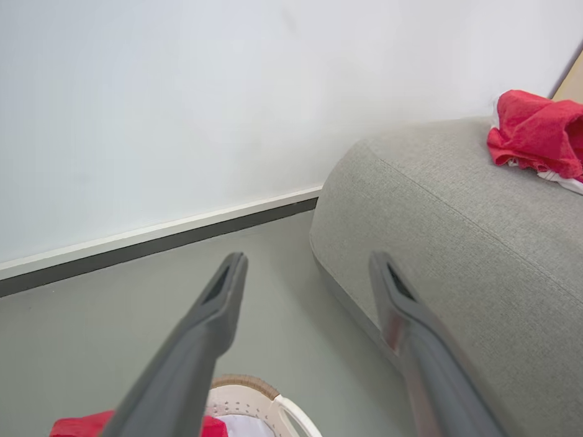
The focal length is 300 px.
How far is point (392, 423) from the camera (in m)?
0.487
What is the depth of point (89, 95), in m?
0.417
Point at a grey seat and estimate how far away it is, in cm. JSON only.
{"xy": [551, 270], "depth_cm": 30.3}
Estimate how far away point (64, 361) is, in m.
0.461
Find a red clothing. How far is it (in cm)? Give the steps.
Pixel: (556, 135)
Edge pixels: (561, 176), (580, 104)
Span in pixels = √((580 − 561)² + (176 − 104)²) = 74 px
Physical span ≈ 8.3 cm
Depth = focal length × physical span / span in pixels = 300 × 8.3 / 74 = 33.6 cm
